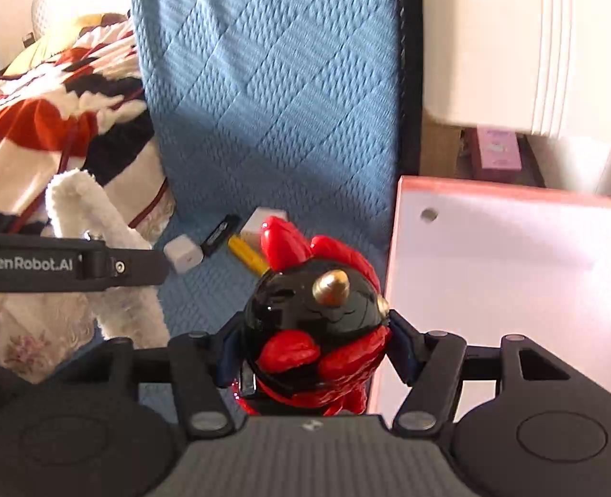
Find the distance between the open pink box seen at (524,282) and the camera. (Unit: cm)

It's 38.9 centimetres away.

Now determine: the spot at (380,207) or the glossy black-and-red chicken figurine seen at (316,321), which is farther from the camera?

the spot at (380,207)

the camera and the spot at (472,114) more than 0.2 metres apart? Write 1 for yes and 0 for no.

1

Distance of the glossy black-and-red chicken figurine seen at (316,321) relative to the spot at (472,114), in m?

They're about 0.337 metres apart.

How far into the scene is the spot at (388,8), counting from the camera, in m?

Roughly 0.285 metres.

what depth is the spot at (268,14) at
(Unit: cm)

It's roughly 33.2 centimetres from the lens.

